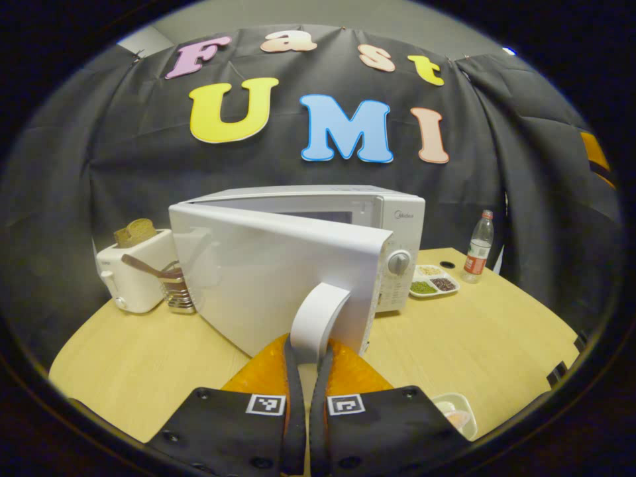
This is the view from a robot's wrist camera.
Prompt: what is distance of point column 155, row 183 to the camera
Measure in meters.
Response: About 0.609 meters from the camera.

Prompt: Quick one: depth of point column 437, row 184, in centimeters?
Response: 83.4 centimeters or so.

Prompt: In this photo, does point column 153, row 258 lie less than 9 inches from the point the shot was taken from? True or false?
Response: false

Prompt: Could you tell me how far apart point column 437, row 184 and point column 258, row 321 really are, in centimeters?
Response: Close to 96.0 centimeters.

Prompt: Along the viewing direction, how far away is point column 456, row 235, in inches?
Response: I'd say 35.7 inches.

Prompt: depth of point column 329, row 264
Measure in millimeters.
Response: 128 millimeters, roughly.

